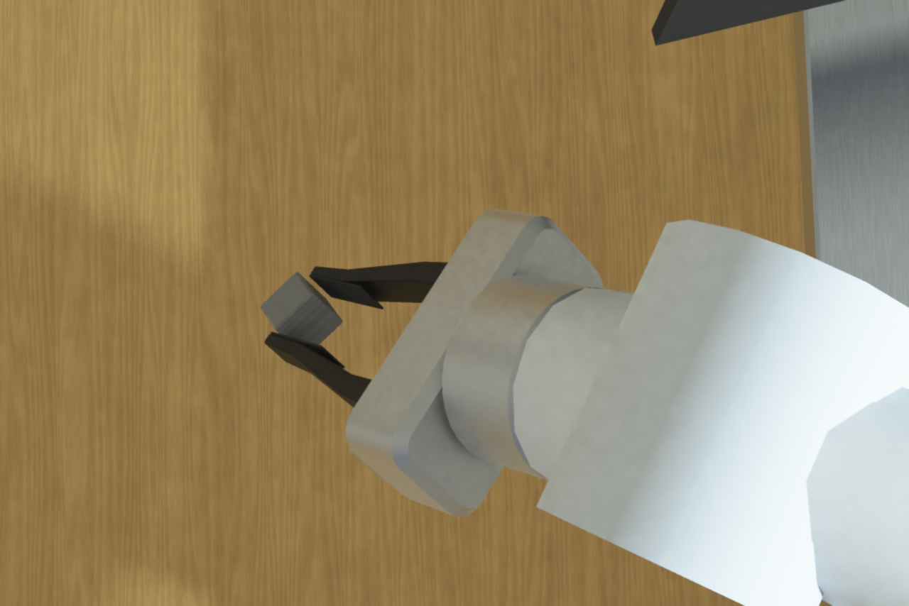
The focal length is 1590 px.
Straight-line distance, the cube at pixel (301, 311) to the spot at (687, 533)?
(A) 275 millimetres (B) 544 millimetres (C) 1077 millimetres
Answer: A
Find the depth of the cube at pixel (301, 311).
(A) 364 millimetres (B) 711 millimetres (C) 187 millimetres (D) 1388 millimetres
Answer: B
Verify: the spot at (687, 533) has smaller depth from the camera than the spot at (660, 30).
(A) No (B) Yes
Answer: B
Give me the depth of the spot at (524, 408).
(A) 560 millimetres (B) 901 millimetres
Answer: A
Could you estimate how far the spot at (278, 1) is from the camera?
(A) 1549 millimetres (B) 2678 millimetres
Answer: A
Tell me how far into the scene the spot at (336, 350) sits, measured from the camera.
(A) 1031 millimetres (B) 1515 millimetres
Answer: B
Which lies at a shorter distance from the camera: the spot at (292, 339) or the spot at (177, 3)?
(A) the spot at (292, 339) (B) the spot at (177, 3)
Answer: A
If you stretched a string from the spot at (278, 1) straight to the spot at (660, 30), how long would it be?
(A) 869 millimetres (B) 1589 millimetres
Answer: A
